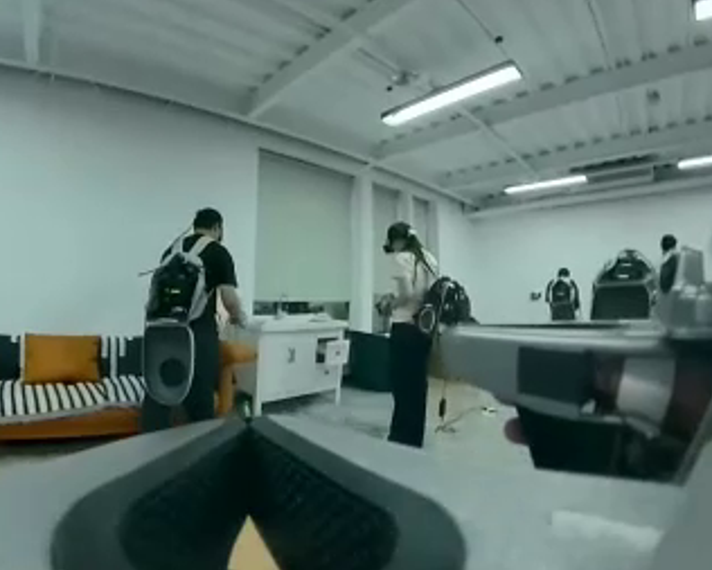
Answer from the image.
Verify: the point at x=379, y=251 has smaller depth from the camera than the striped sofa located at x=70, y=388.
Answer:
No.
